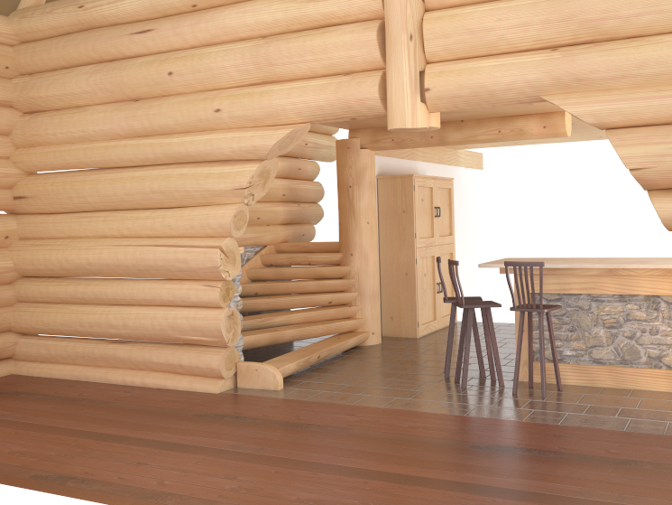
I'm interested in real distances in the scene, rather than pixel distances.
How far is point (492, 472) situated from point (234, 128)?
442 cm

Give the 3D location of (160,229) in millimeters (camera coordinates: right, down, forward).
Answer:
(-1953, -250, 8814)

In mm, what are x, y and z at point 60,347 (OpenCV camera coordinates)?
(-3277, 1128, 9464)

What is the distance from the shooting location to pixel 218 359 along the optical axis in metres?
8.41

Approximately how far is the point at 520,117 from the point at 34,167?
608cm

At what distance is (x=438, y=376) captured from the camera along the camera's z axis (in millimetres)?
9028

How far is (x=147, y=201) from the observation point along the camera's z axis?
8.88m

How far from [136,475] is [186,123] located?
4.05 meters

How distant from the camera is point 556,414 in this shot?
7.24m

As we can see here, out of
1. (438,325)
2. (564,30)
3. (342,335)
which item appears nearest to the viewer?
(564,30)

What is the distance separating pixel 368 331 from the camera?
11305mm

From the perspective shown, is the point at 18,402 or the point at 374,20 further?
the point at 18,402

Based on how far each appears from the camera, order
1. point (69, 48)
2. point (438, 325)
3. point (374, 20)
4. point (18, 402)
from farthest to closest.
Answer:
point (438, 325) > point (69, 48) > point (18, 402) > point (374, 20)

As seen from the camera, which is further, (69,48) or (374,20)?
(69,48)

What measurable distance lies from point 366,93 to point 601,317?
3.36 m

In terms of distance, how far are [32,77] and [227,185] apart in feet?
10.3

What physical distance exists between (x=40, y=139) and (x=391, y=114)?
4.62 meters

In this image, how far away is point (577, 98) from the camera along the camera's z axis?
21.9ft

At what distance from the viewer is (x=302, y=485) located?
546 cm

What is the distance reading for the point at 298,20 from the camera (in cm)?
788

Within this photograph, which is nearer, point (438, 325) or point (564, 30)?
point (564, 30)

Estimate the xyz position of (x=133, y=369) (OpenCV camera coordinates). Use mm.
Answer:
(-2293, 1313, 9012)

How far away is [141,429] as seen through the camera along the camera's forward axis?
7.00 metres
